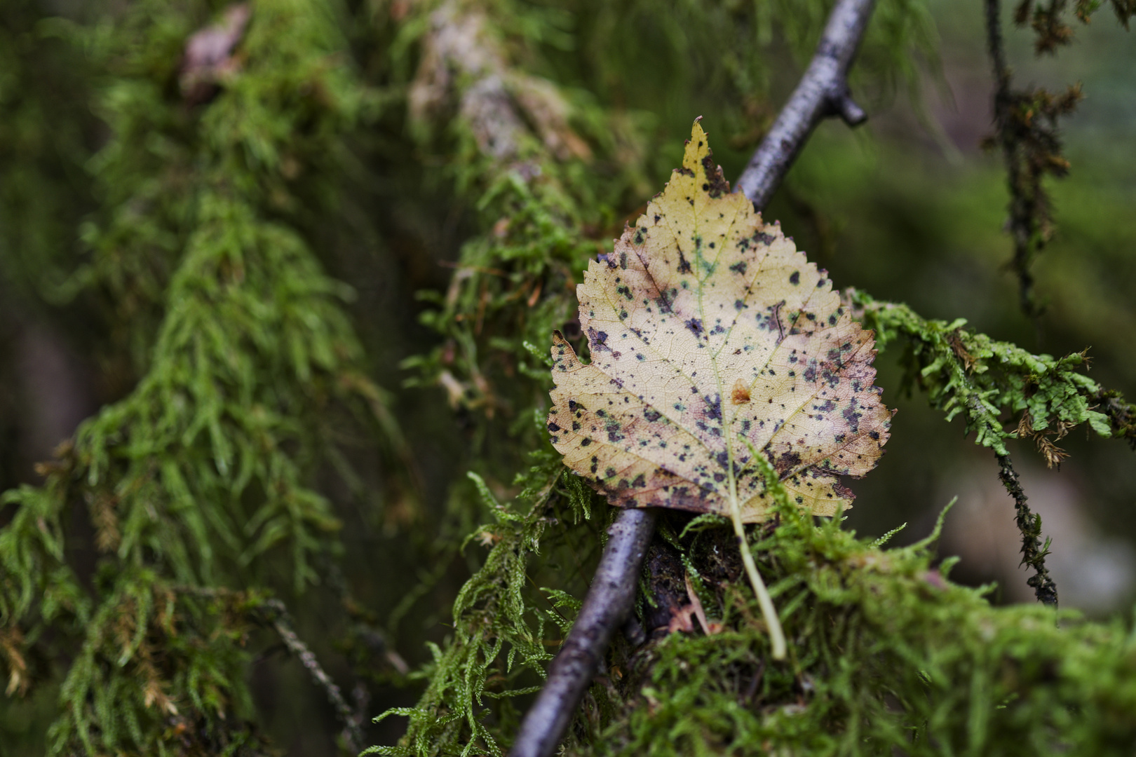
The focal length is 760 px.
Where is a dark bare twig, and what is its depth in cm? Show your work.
Location: (1028, 535)
Endpoints: (1003, 455), (1055, 606)
Size in pixels = √((1055 − 1003)² + (606 − 455)²) = 160 px
Real size ≈ 2.0 cm
Depth = focal length × real size ÷ size in pixels = 760 × 2.0 ÷ 160 = 9.5 cm
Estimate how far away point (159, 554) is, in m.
0.129
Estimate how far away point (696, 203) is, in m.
0.104
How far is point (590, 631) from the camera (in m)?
0.085
